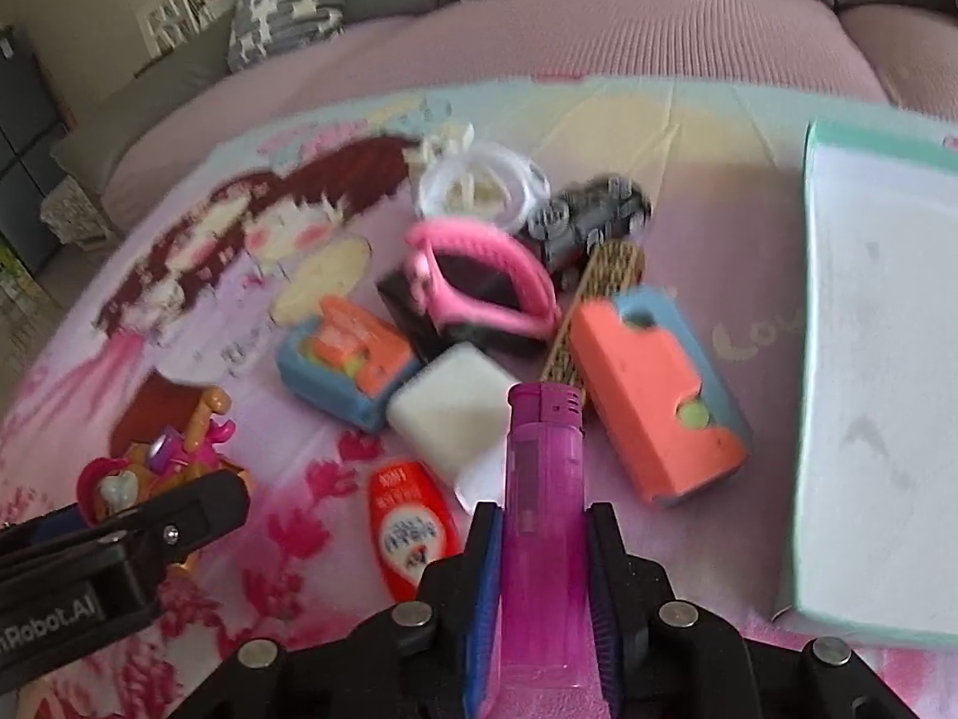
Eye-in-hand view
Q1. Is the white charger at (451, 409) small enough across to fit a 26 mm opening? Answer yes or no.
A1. no

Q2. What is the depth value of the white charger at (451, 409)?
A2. approx. 16.3 cm

